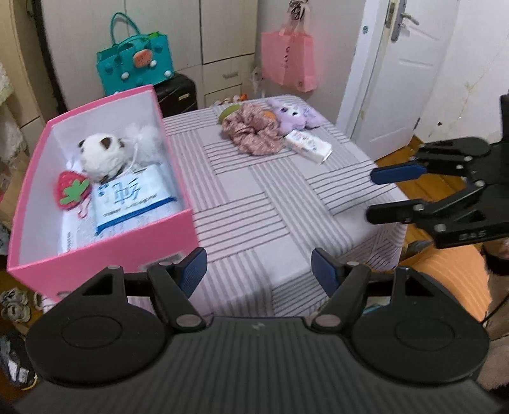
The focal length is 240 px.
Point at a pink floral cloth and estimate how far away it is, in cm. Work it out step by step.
Location: (253, 131)
Endpoints: (237, 146), (272, 118)
Size in pixels = √((272 - 237)² + (146 - 118)²) = 45 px
Actual size ≈ 8.0 cm
Depth = focal length · actual size / size in pixels = 240 · 8.0 / 45 = 42.7 cm
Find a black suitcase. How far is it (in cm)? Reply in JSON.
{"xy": [175, 92], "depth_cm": 86.8}
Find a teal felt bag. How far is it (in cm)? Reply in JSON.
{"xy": [140, 60], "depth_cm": 69.0}
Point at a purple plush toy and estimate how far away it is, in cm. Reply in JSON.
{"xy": [292, 117], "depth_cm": 43.0}
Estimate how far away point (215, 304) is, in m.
0.236
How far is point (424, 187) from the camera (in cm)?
131.5
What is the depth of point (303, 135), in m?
0.412
